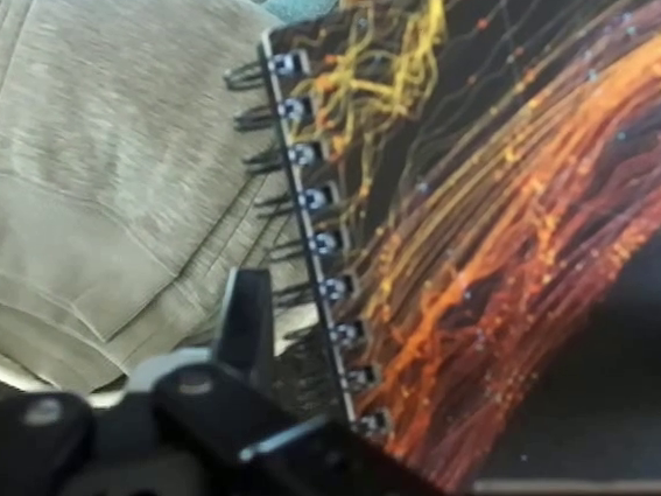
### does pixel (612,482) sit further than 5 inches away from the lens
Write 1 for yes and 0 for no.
1

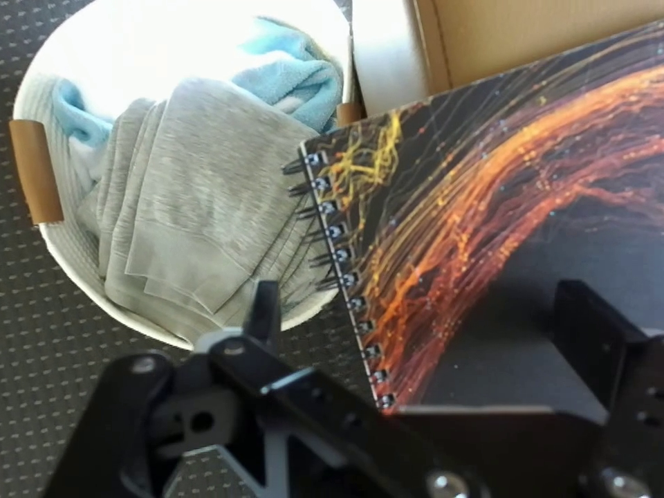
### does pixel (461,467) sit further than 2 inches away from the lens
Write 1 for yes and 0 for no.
1

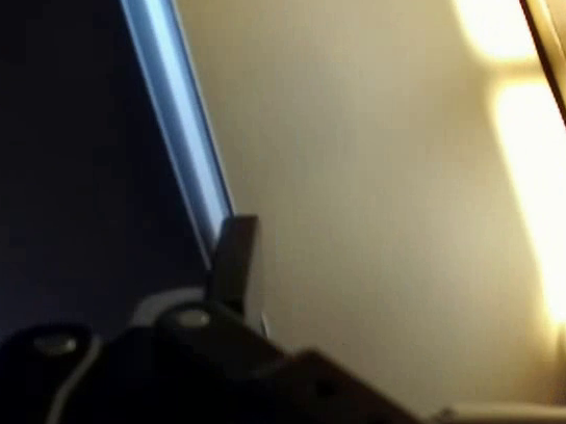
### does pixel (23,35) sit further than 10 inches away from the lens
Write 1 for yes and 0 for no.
0

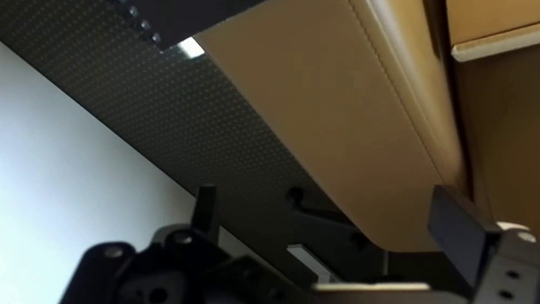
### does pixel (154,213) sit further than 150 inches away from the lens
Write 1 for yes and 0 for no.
0

